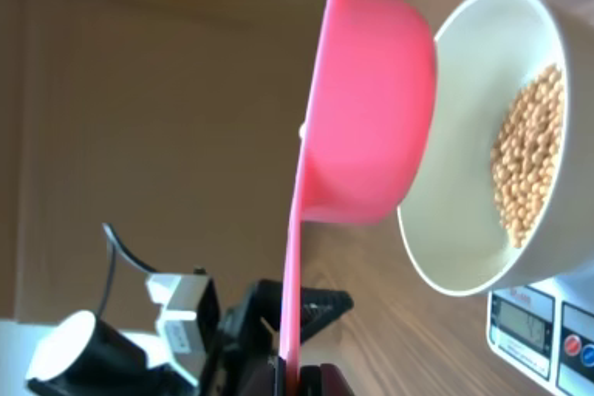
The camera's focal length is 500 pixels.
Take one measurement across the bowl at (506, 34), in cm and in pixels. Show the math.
Actual size ≈ 12.6 cm
Edges: (499, 286), (559, 10)
Size in pixels = √((559 - 499)² + (286 - 10)²) = 282 px
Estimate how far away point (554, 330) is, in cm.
30.8
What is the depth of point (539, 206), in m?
0.287
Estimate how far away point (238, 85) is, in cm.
99.3
